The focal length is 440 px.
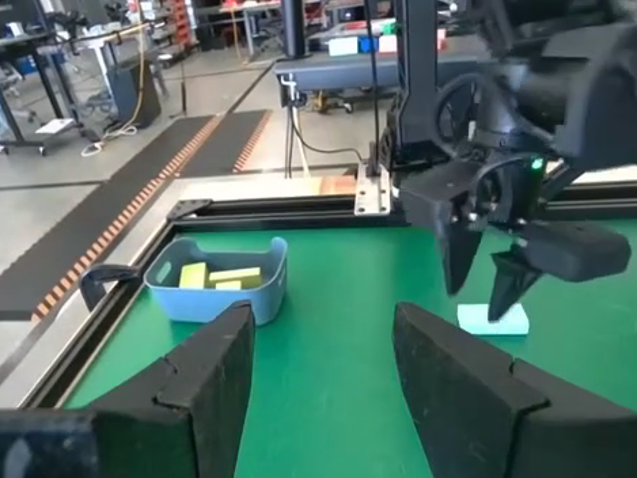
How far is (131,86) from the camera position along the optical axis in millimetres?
3979

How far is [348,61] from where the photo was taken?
94.0 centimetres

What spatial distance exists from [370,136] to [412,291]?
114.32 inches

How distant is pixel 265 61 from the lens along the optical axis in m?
5.642

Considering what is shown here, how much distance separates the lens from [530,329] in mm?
433

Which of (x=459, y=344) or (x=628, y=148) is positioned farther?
(x=628, y=148)

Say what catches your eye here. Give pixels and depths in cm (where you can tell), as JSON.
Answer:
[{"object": "pale mint block", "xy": [510, 325]}, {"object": "green mat", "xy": [349, 307], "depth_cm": 49.0}]

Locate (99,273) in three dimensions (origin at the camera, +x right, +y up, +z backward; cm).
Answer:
(-28.5, -4.5, -55.1)

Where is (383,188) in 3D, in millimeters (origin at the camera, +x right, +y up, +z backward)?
(97, 77, -676)

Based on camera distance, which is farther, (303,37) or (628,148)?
(303,37)

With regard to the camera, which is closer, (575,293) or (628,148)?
(628,148)

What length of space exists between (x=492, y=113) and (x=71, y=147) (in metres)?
4.192

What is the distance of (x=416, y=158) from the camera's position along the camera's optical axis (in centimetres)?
58.6

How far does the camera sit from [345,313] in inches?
18.99

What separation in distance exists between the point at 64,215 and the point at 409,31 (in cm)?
275.4

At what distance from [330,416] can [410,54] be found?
400mm

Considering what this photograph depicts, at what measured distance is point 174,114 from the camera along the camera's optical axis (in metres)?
4.215

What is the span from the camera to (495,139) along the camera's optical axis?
329 mm
